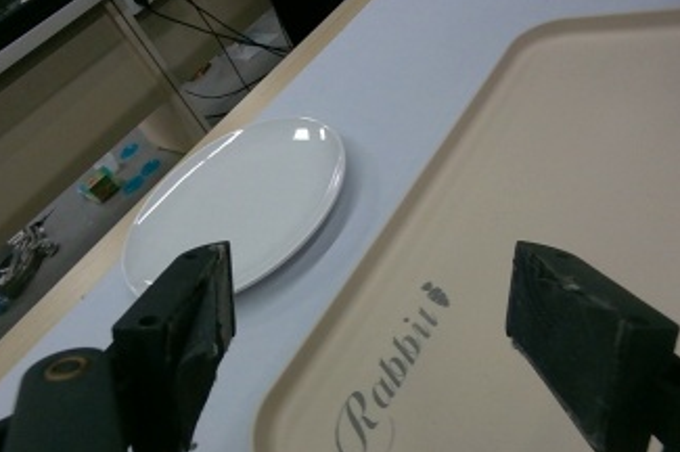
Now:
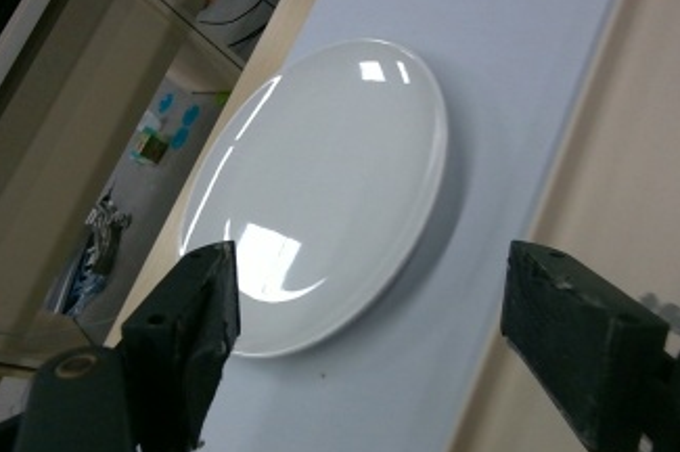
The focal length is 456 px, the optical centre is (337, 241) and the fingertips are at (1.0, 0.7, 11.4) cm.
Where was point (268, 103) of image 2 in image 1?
[229, 146]
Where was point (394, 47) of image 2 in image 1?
[320, 121]
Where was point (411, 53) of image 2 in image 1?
[329, 126]
